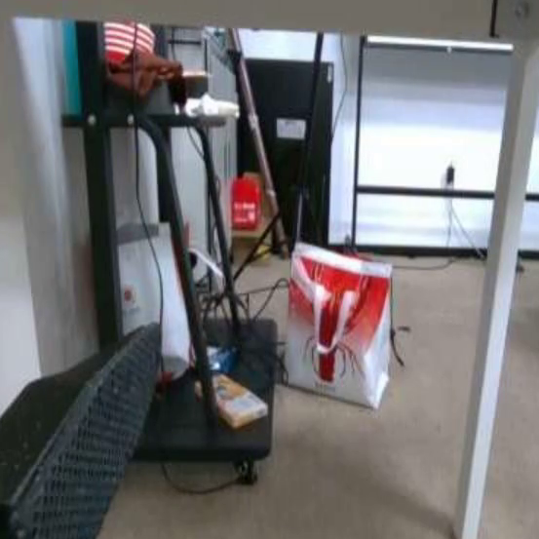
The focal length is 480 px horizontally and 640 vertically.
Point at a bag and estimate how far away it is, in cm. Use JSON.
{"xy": [339, 293], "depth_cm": 132.6}
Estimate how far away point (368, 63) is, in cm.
283.1
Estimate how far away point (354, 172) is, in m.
2.72
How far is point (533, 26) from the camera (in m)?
0.64
